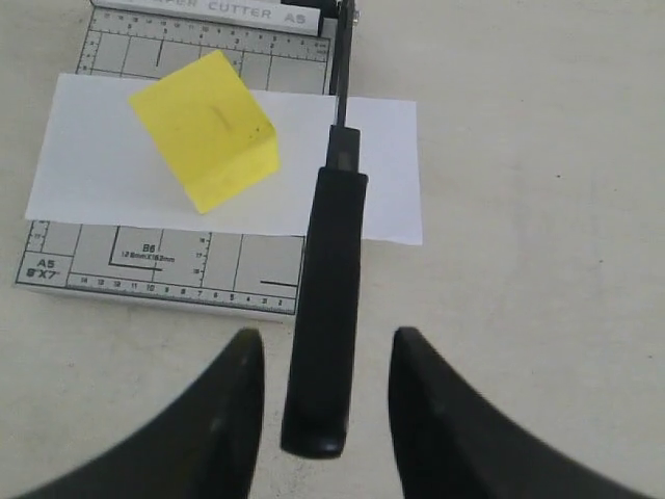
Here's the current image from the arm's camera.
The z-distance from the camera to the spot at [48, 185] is 33 cm.
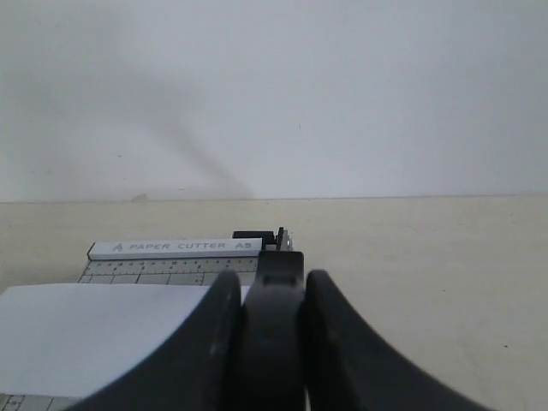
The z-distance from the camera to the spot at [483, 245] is 44 cm.
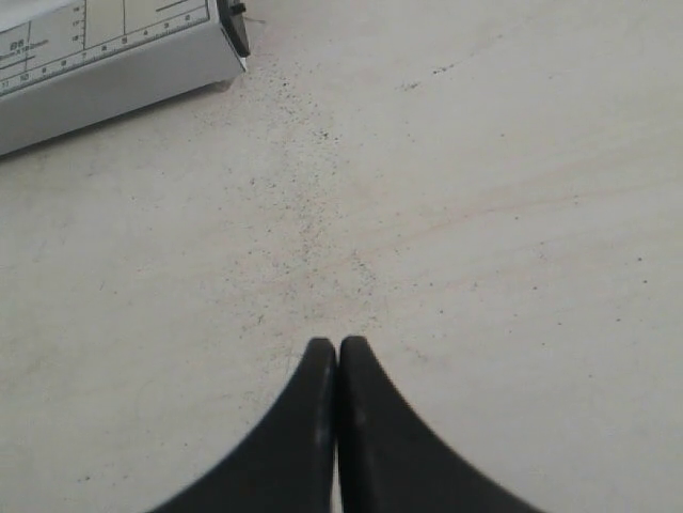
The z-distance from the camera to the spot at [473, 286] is 19 cm.
